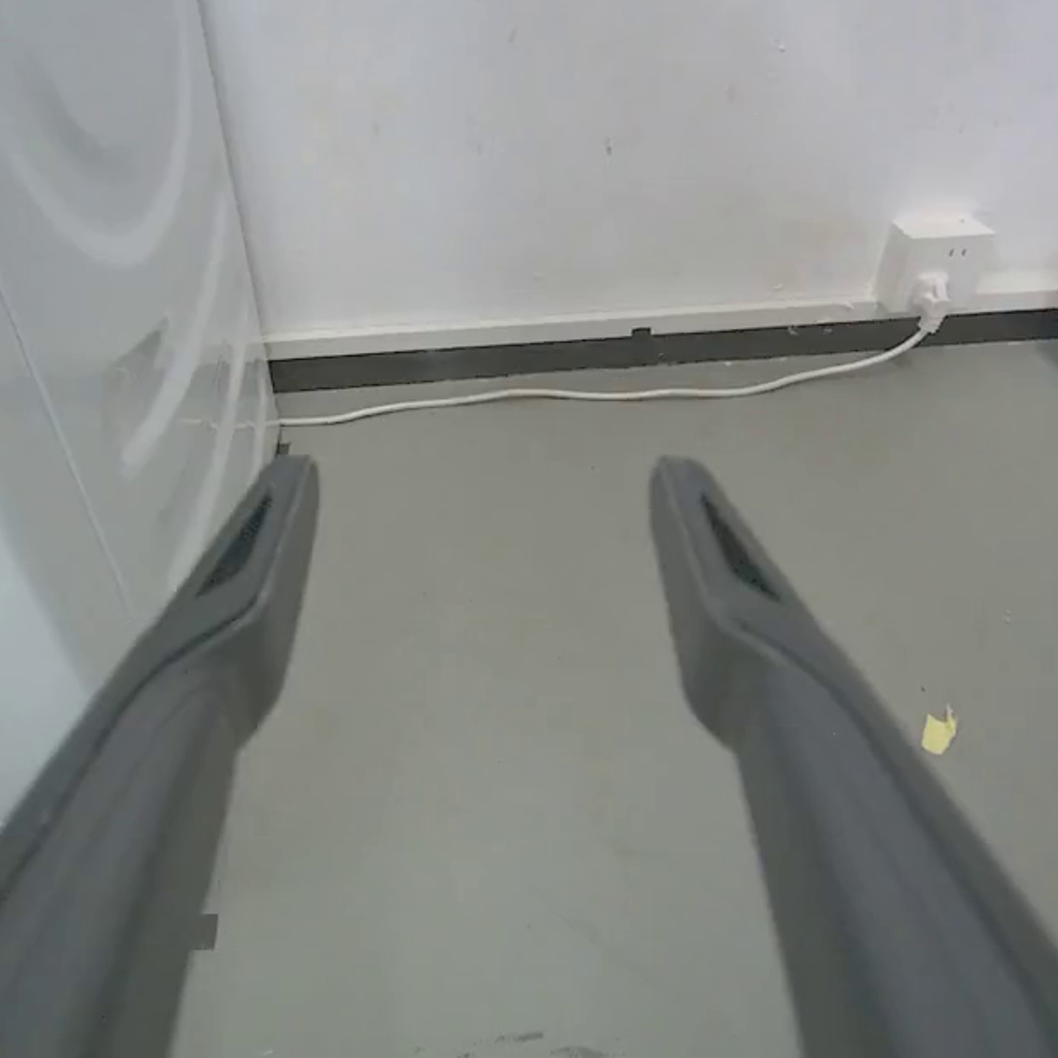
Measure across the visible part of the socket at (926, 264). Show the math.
Actual span ≈ 11.3 cm
Edge pixels: (880, 264), (988, 264)
Apparent span = 988 - 880 = 108 px
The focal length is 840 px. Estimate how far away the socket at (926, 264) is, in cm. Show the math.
Distance = focal length · actual span / apparent span = 840 · 11.3 / 108 = 87.9 cm
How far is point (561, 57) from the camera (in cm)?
75.0
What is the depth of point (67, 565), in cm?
35.3
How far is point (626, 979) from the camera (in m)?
0.503
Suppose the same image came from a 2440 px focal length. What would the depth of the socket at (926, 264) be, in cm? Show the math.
Distance = focal length · actual span / apparent span = 2440 · 11.3 / 108 = 255.3 cm
